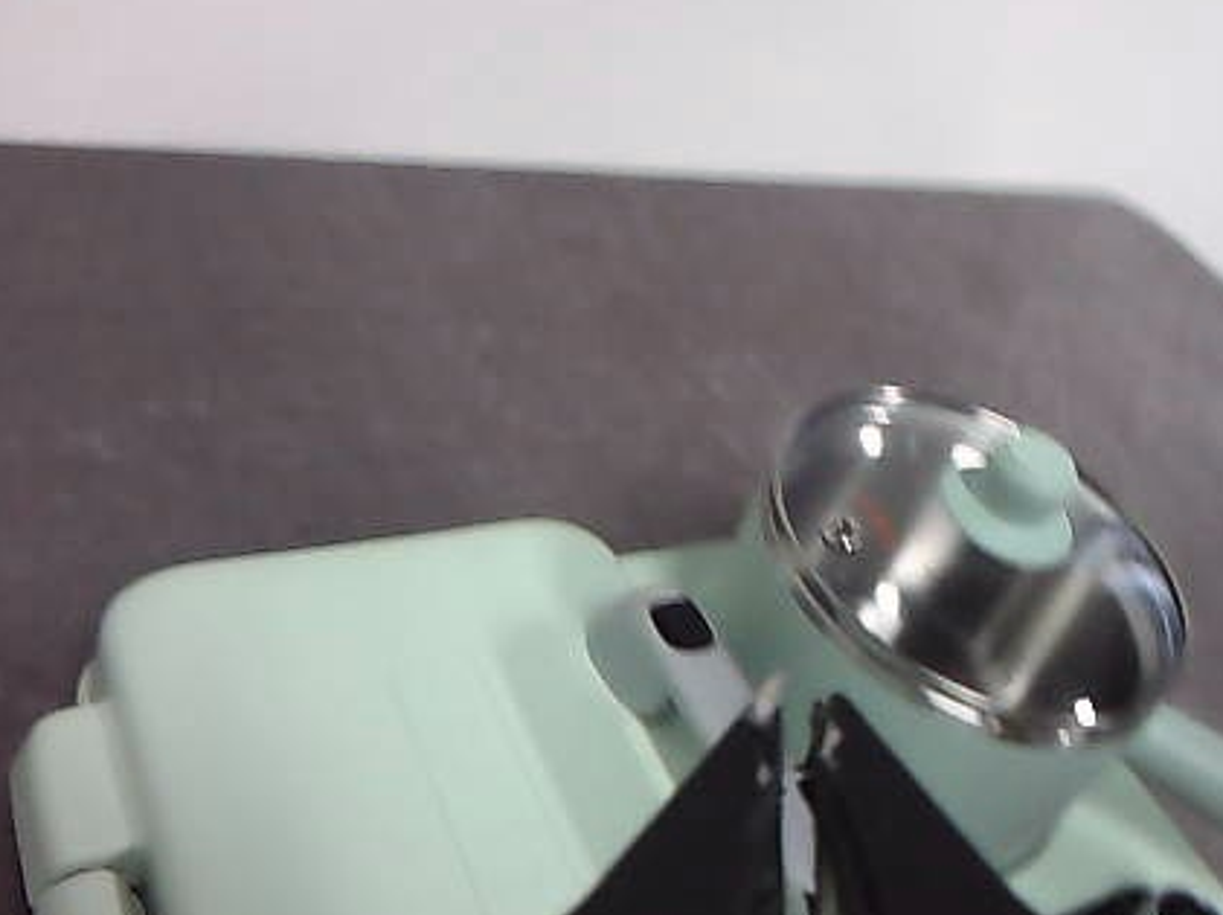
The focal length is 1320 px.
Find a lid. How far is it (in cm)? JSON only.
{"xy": [945, 541], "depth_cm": 44.4}
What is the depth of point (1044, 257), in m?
1.028
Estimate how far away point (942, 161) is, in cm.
105.8
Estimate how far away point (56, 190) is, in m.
0.649
